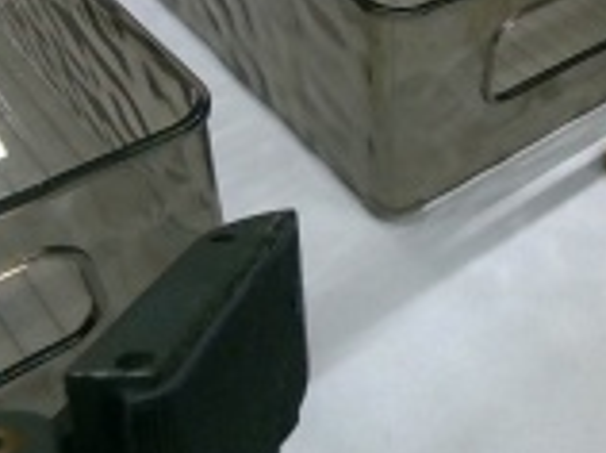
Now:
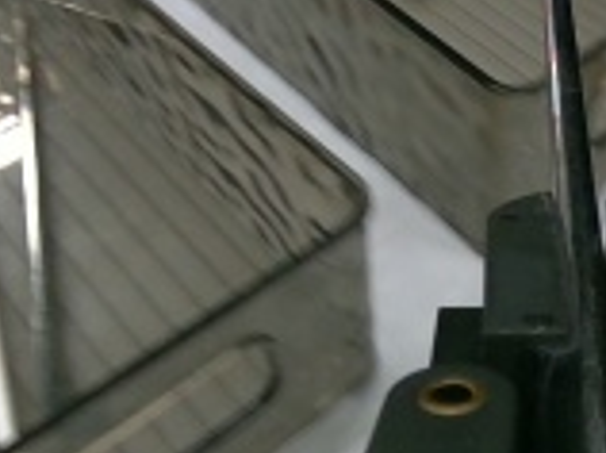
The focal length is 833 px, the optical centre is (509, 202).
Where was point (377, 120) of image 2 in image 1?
[271, 64]
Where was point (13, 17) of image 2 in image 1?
out of view
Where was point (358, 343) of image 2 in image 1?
hidden
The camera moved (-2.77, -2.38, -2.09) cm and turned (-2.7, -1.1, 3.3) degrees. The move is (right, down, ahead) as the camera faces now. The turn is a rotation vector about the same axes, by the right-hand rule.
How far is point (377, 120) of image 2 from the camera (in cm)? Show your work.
In image 1: (271, 64)
Lens distortion: small
With the camera's turn undone = (271, 64) rotated by (2.7, 1.1, -3.3) degrees = (278, 38)
Disparity in x = 278 - 377 = -99 px
Pixels from centre = 278 - 509 = -231 px
Depth = (focal length * move right - pixels from centre * move ahead) / disparity = (833 * (-2.77) - (-231) * (-2.09)) / (-99) = (-2307.41 - 482.79) / (-99) = -2790.2 / (-99) = 28.2 cm
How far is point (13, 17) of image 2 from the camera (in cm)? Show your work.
In image 1: out of view, so can't triangulate
Estimated depth ≈ 33.2 cm
